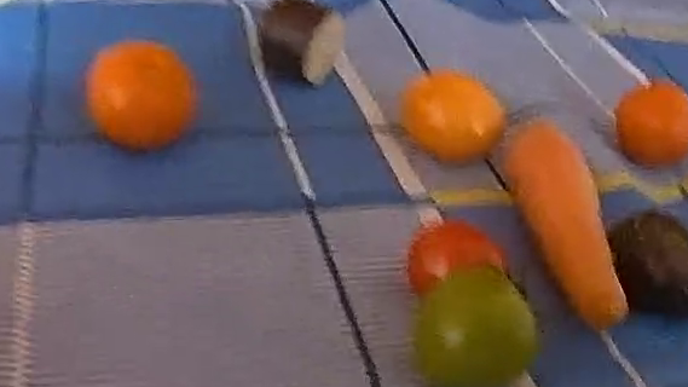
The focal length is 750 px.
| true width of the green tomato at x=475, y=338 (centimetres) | 3 |
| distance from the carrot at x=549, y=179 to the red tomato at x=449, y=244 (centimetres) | 6 |
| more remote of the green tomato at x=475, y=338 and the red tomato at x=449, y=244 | red tomato |
